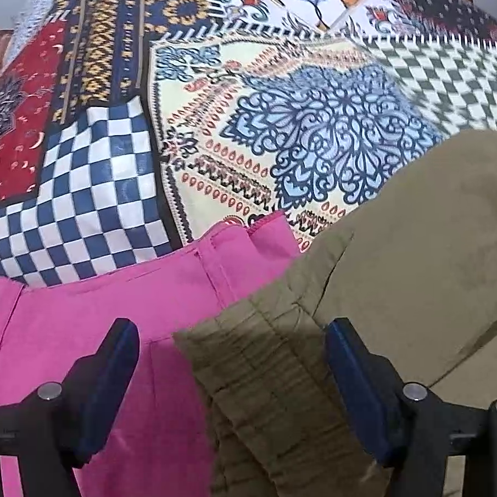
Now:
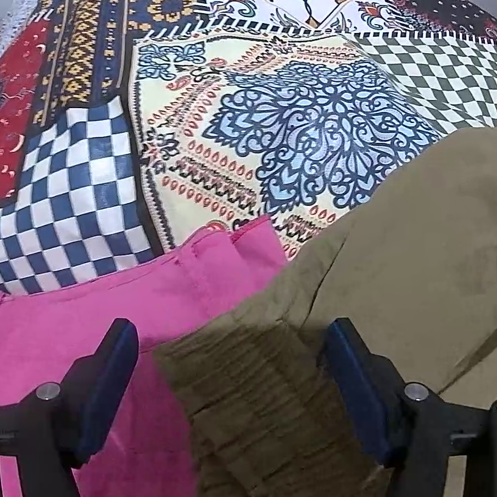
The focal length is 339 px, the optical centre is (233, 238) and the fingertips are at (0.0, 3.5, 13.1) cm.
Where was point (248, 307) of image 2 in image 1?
[262, 295]
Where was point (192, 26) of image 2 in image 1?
[207, 29]
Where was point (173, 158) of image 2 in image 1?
[192, 156]
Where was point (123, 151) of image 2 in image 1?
[144, 149]
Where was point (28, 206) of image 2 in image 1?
[50, 200]
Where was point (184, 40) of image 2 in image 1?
[200, 43]
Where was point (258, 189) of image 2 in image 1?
[273, 186]
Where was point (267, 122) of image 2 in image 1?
[281, 123]
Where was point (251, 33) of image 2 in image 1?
[264, 36]
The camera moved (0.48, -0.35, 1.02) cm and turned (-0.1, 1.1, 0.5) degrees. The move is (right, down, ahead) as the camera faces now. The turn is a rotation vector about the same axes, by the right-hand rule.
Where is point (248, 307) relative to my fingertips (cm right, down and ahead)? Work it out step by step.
Same point in image 1: (262, 295)
Lens distortion: small
Without the rotation = (262, 295) rotated by (0.1, -1.1, -0.5) degrees = (256, 294)
Shift in y = 294 - 307 = -13 px
Pixels from centre = 294 - 238 = 56 px
Depth = (focal length · move down - pixels from centre · move ahead) / shift = (339 · (-0.35) - 56 · 1.02) / (-13) = (-118.65 - 57.12) / (-13) = -175.77 / (-13) = 13.5 cm
Right of the camera = (x - centre x) · depth / focal length = (248 - 233) · 13.5 / 339 = 0.6 cm
Down from the camera = (y - centre y) · depth / focal length = (307 - 238) · 13.5 / 339 = 2.7 cm
Offset = (right, down, depth) - fingertips = (0.6, 2.7, 13.5) - (0.0, 3.5, 13.1) = (0.6, -0.8, 0.4) cm
If I closed now, would that point be between the fingertips? maybe
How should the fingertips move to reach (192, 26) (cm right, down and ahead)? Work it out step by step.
Same point in image 1: (207, 29)
Lens distortion: too large to triangulate
Estimated depth ≈ 23.3 cm
Right of the camera ≈ -3.3 cm
Down from the camera ≈ -17.0 cm
Offset = (right, down, depth) - fingertips = (-3.3, -17.0, 23.3) - (0.0, 3.5, 13.1) = (-3.3, -20.5, 10.2) cm
If I closed now, would that point be between the fingertips? no
